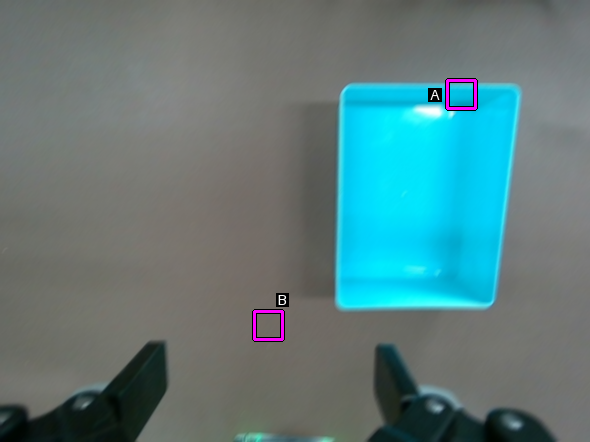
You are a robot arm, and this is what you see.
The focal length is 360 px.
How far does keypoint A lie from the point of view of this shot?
about 51.0 cm
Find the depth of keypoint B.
about 65.4 cm
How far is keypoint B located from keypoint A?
about 49.4 cm
